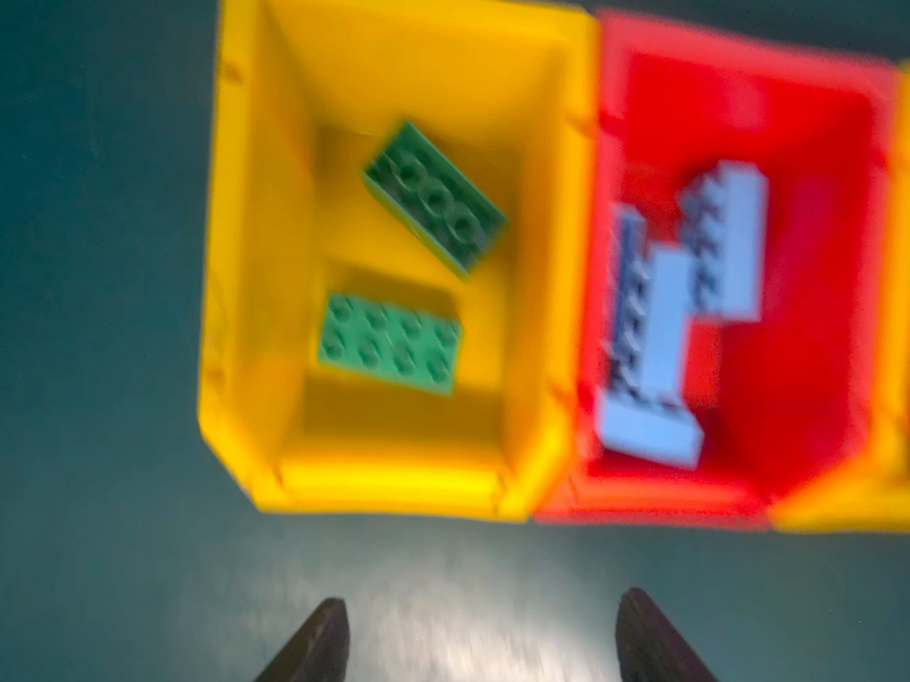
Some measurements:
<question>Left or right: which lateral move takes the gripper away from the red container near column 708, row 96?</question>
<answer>left</answer>
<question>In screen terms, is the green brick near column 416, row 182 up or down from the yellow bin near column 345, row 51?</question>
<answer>down</answer>
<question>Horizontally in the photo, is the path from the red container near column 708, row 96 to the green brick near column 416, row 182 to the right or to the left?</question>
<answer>left</answer>
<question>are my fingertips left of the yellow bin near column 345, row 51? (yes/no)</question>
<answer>no</answer>
